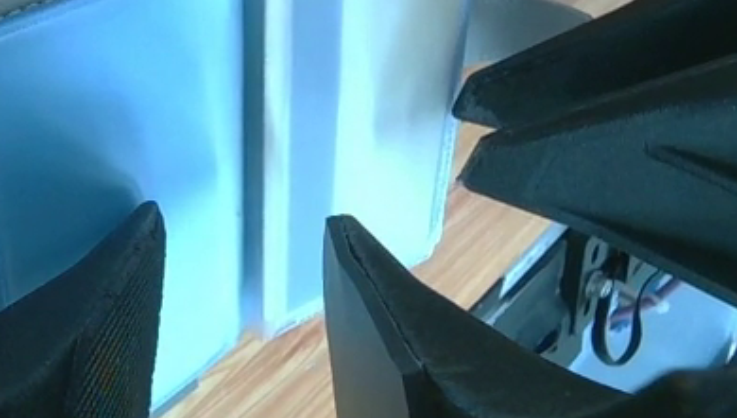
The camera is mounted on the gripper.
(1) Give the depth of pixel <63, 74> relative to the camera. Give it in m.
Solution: 0.120 meters
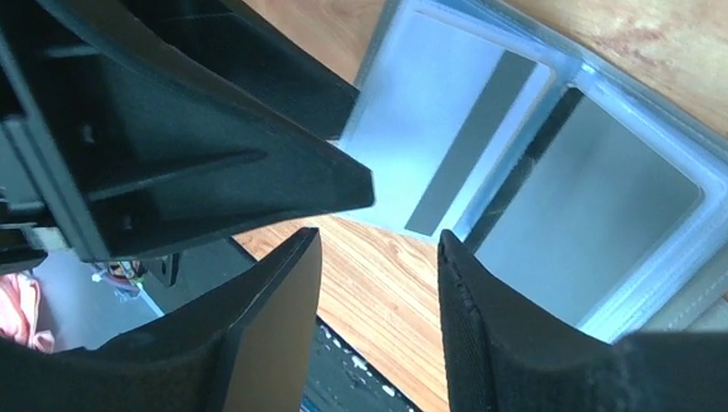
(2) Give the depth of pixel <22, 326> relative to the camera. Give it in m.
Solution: 0.757 meters
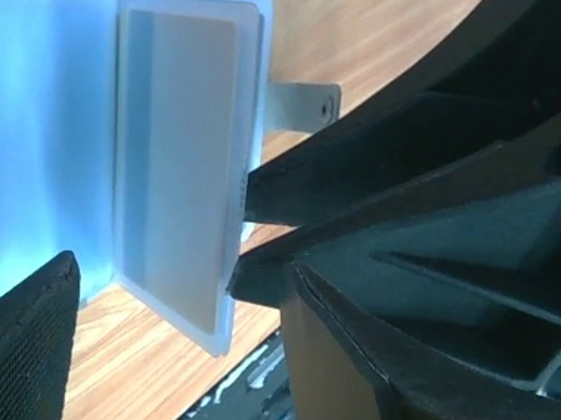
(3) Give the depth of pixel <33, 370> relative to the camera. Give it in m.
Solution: 0.096 meters
